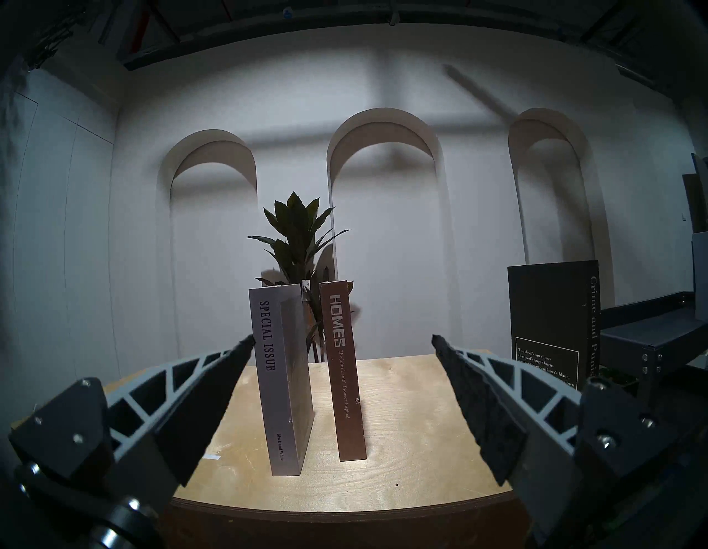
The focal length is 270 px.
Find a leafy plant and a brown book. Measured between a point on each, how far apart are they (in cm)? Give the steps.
Leafy plant: pixel (296, 220), depth: about 146.9 cm
Brown book: pixel (333, 292), depth: about 38.2 cm
Offset across the image: about 40.9 cm
Depth offset = 146.9 - 38.2 = 108.7 cm
Straight-line distance = sqrt(offset across the image^2 + depth offset^2) = sqrt(40.9^2 + 108.7^2) = 116.1 cm
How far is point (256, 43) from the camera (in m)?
1.84
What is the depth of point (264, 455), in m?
0.40
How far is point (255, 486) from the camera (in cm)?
32.5
